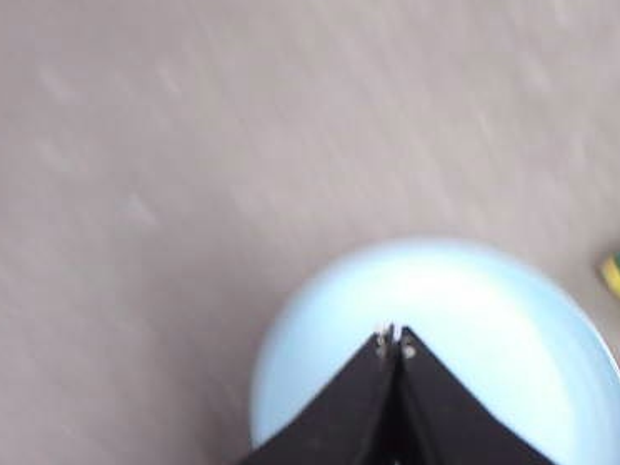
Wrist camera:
range pixel (x=125, y=215) to the plate near (x=515, y=350) = 11 inches.
distance camera to the plate near (x=515, y=350) = 18 inches.
larger camera distance pixel (x=462, y=97) or pixel (x=272, y=322) = Pixel (x=462, y=97).
depth difference (pixel (x=309, y=165) farther than pixel (x=419, y=420)) = 18 inches.
camera depth of pixel (x=22, y=154) = 22 inches.
pixel (x=309, y=165)–pixel (x=439, y=314) distance = 6 inches.
